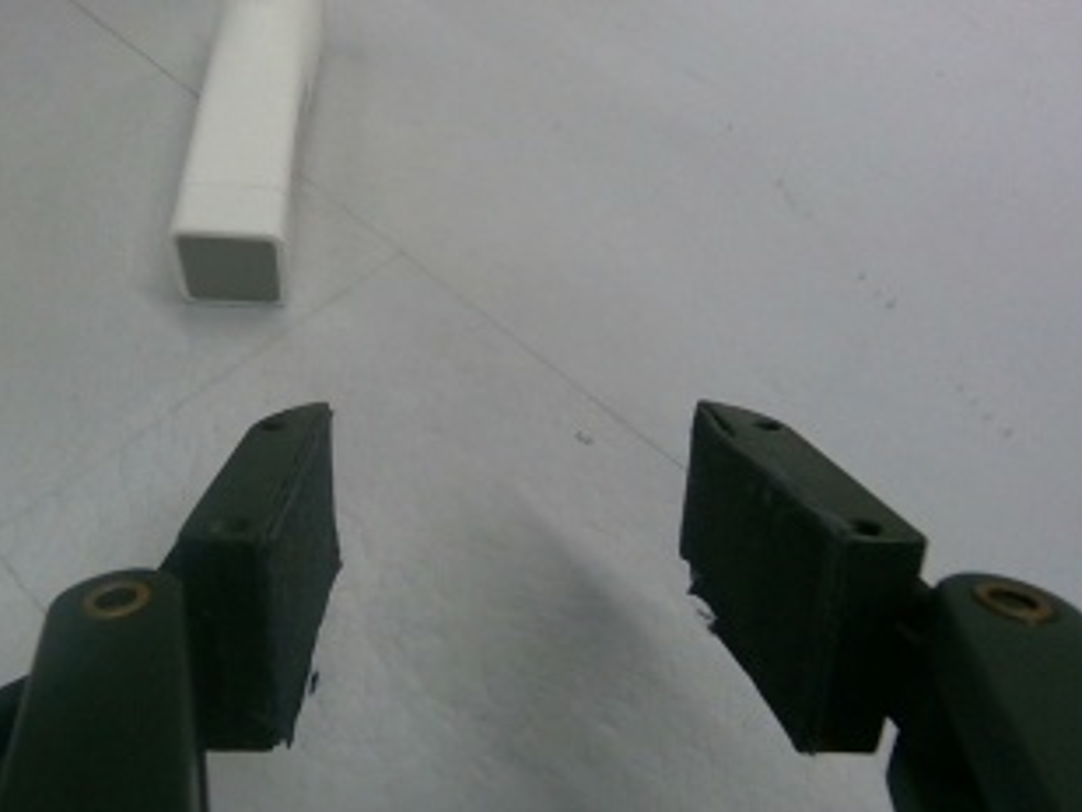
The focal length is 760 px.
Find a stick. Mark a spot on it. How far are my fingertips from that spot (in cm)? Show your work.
Where the fingertips would meet: at (503, 463), depth ≈ 11.2 cm
Stick: at (246, 148), depth ≈ 14.1 cm
Ahead = object depth - fingertip depth = 14.1 - 11.2 = 2.9 cm
Right of the fingertips ≈ -4.5 cm
Down from the fingertips ≈ -5.7 cm
Straight-line distance = sqrt(ahead^2 + right^2 + down^2) = sqrt(2.9^2 + (-4.5)^2 + (-5.7)^2) = 7.8 cm
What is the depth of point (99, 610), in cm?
6.4
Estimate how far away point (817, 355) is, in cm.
15.7
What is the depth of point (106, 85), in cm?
17.9
